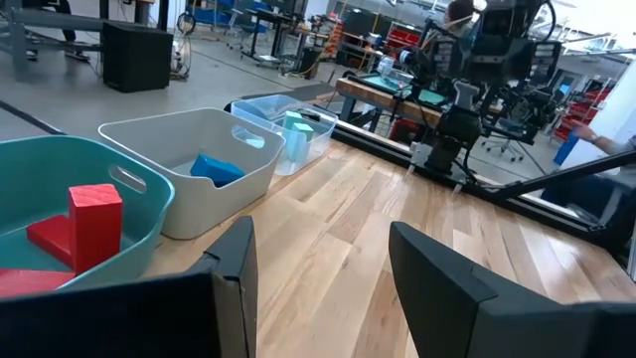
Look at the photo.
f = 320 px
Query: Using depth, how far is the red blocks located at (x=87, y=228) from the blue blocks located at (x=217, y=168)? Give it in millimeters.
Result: Around 171 mm.
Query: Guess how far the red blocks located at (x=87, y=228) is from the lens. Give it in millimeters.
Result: Around 231 mm.
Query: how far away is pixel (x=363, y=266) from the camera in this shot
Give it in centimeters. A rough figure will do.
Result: Around 38 cm.
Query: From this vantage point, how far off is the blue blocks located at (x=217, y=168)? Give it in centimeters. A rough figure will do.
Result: Around 39 cm.
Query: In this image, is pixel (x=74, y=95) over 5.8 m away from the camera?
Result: No.
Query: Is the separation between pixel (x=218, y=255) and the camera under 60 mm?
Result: No.
